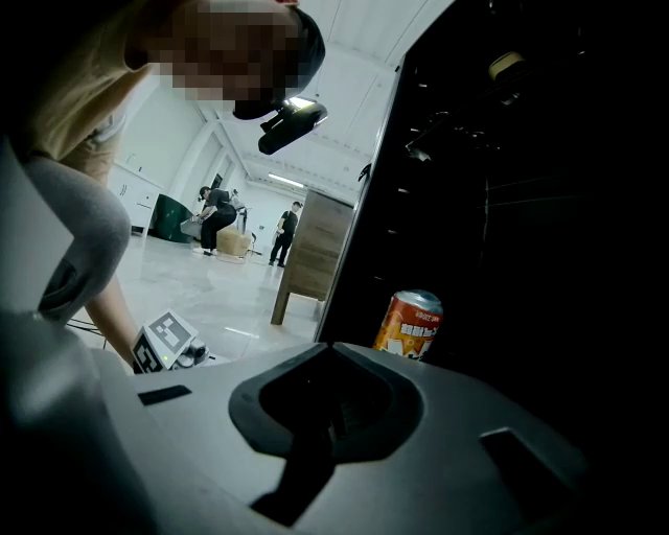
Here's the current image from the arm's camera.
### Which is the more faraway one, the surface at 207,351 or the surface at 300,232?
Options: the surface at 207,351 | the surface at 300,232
the surface at 300,232

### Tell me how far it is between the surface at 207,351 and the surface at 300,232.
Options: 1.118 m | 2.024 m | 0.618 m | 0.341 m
0.618 m

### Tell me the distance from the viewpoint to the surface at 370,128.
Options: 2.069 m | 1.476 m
2.069 m

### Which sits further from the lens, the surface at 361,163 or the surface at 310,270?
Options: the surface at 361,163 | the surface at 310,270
the surface at 361,163

